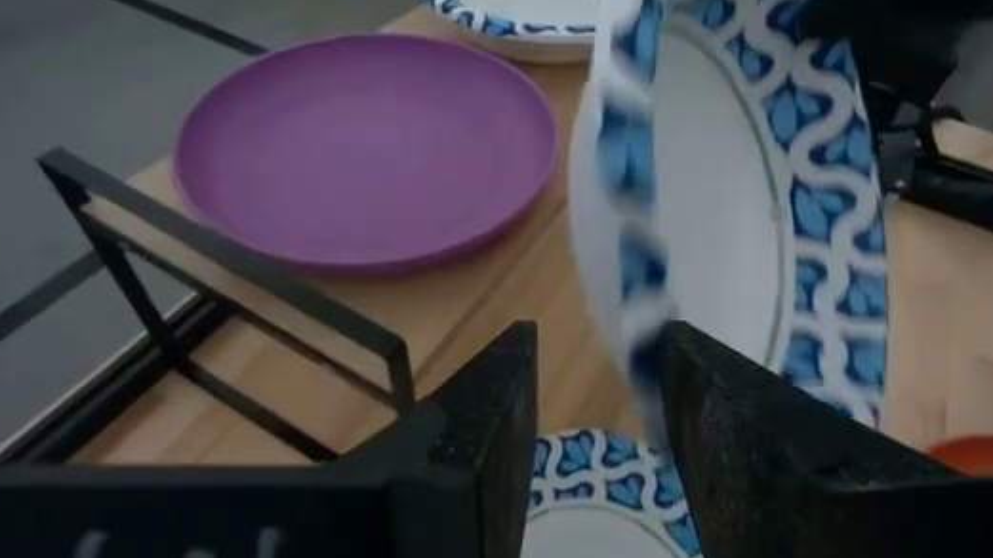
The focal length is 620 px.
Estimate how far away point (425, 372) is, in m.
0.265
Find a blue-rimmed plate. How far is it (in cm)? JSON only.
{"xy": [610, 534], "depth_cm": 35.7}
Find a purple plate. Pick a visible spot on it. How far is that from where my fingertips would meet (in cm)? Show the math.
Where the fingertips would meet: pixel (610, 355), depth: about 11.0 cm
Purple plate: pixel (368, 145), depth: about 35.3 cm
Ahead = object depth - fingertip depth = 35.3 - 11.0 = 24.3 cm
Right of the fingertips: about -11.6 cm
Down from the fingertips: about -7.8 cm
Distance = sqrt(ahead^2 + right^2 + down^2) = sqrt(24.3^2 + (-11.6)^2 + (-7.8)^2) = 28.0 cm
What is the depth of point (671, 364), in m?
0.099
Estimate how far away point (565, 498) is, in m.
0.356
